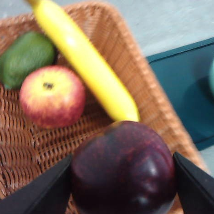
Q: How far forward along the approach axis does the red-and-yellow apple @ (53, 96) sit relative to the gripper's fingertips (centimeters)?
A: approximately 10.0 cm
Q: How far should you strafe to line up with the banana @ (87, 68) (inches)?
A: left: 1.9 in
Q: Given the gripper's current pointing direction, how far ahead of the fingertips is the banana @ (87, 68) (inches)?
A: approximately 6.1 in
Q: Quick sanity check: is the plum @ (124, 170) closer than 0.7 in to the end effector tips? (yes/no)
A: no
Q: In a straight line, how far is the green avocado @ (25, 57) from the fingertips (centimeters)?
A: approximately 19.2 cm
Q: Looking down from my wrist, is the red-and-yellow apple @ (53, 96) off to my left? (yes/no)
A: yes
